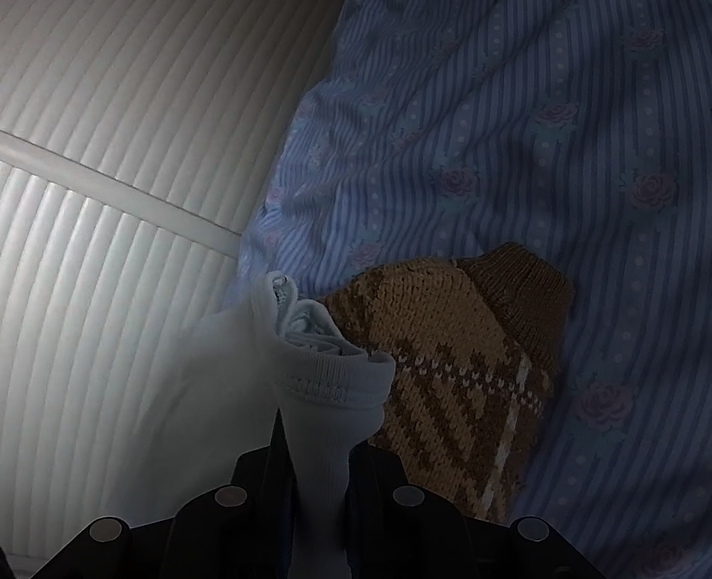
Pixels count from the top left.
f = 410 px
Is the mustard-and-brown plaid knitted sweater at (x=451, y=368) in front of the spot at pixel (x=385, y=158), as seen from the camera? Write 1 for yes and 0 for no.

1

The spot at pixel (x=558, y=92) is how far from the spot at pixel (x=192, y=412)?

23.5 centimeters

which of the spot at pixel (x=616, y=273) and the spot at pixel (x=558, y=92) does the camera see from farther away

The spot at pixel (x=558, y=92)

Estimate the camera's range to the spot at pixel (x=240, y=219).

89.7 centimeters

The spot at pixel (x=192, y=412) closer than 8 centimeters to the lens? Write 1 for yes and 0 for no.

0

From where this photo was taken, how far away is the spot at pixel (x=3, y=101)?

49.8 centimeters

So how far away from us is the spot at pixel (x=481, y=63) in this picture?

21.5 centimeters

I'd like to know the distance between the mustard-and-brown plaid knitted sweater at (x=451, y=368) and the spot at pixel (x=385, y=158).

16.6 centimeters

